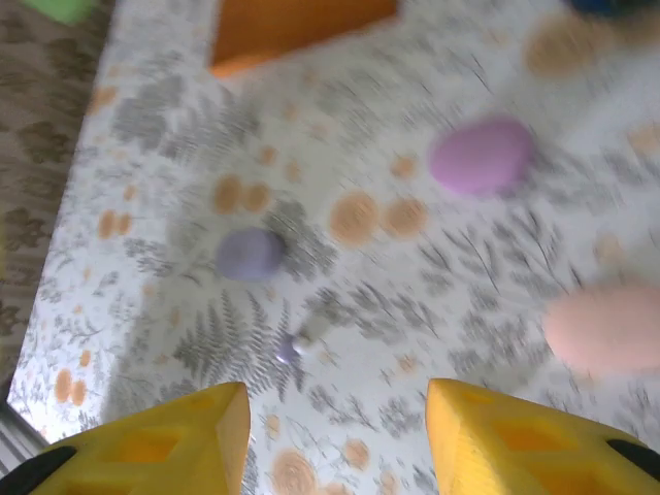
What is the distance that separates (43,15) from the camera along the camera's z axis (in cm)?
61.1

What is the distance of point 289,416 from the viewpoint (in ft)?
0.984

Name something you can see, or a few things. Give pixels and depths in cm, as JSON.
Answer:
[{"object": "floral table", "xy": [155, 134], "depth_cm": 48.2}]

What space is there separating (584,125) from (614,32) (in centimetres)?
5.7

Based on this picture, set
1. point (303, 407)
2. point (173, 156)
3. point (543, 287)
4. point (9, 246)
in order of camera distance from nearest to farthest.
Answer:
point (543, 287) < point (303, 407) < point (173, 156) < point (9, 246)

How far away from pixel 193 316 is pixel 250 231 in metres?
0.116

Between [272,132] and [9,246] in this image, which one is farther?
[9,246]

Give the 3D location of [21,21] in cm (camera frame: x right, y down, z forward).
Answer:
(-46.0, -33.4, 59.0)

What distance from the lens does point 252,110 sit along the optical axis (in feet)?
1.285

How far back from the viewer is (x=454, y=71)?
281 millimetres

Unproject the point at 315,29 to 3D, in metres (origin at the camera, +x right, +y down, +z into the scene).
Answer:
(-0.015, -0.186, 0.342)

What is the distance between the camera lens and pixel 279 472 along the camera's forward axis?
29.5cm

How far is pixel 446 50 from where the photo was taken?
0.288m

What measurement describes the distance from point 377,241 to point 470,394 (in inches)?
8.23

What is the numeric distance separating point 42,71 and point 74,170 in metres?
0.177

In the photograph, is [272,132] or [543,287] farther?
[272,132]

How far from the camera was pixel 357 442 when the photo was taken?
267mm

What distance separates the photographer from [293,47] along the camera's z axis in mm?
368
